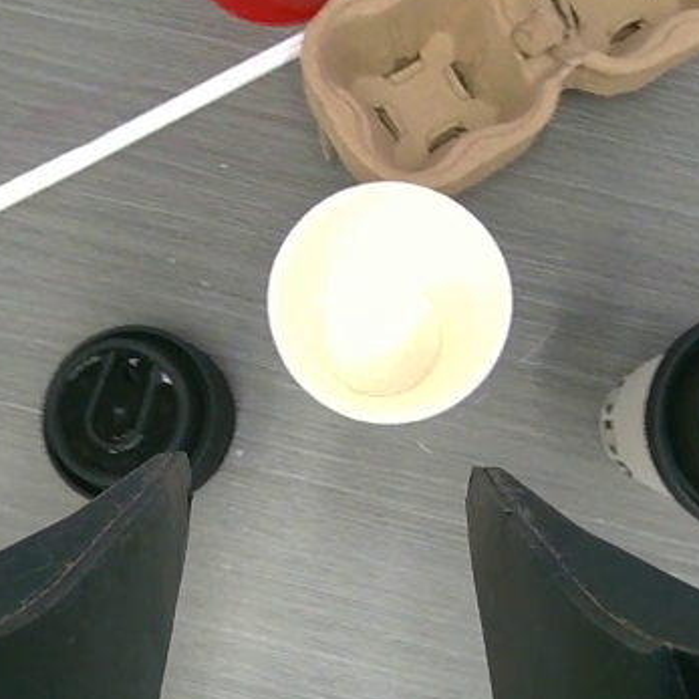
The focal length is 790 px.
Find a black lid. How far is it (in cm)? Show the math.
Position in the image: (131, 393)
Opposite edges: (44, 416), (233, 402)
Size in the image = sqrt((233 - 44)**2 + (416 - 402)**2) = 190 px
True size ~ 9.0 cm
Depth = focal length * true size / size in the image = 790 * 9.0 / 190 = 37.4 cm
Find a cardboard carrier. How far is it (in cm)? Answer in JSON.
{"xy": [442, 57], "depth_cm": 39.9}
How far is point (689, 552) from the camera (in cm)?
40.6
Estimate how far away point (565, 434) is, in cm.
41.1
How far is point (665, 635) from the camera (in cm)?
7.0
